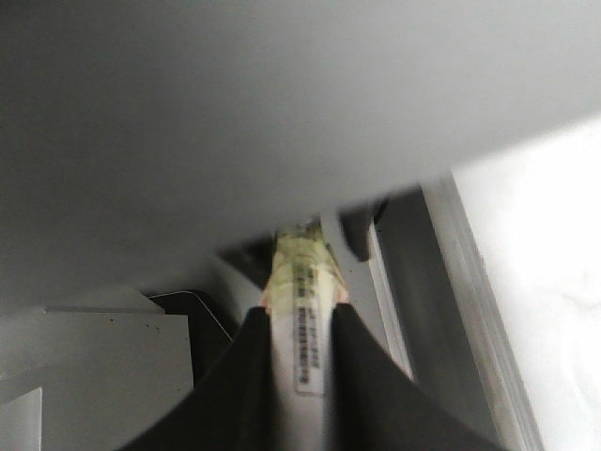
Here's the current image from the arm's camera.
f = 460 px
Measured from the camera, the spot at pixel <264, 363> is 0.09 m away.
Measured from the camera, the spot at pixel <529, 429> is 0.22 m away.
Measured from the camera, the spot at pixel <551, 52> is 0.07 m away.
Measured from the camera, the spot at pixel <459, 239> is 0.27 m away.
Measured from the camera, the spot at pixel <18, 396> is 0.47 m away.
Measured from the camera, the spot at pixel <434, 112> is 0.07 m away.
